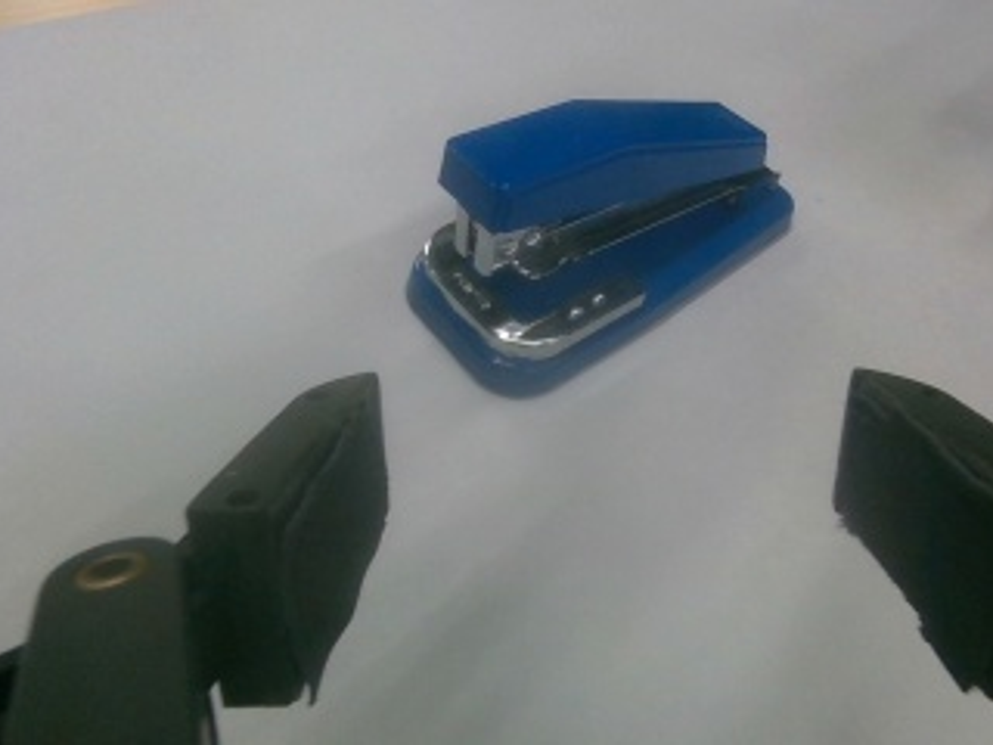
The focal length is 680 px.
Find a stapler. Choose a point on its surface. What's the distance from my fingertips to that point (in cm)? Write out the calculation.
Where the fingertips would meet: at (604, 417), depth: about 11.4 cm
Stapler: at (622, 197), depth: about 17.8 cm
Forward = object depth - fingertip depth = 17.8 - 11.4 = 6.4 cm
Right of the fingertips: about 1.0 cm
Down from the fingertips: about -5.4 cm
Total distance = sqrt(forward^2 + right^2 + down^2) = sqrt(6.4^2 + 1.0^2 + (-5.4)^2) = 8.4 cm
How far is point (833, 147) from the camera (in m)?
0.281
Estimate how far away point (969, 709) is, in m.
0.148
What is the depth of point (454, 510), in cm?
16.2
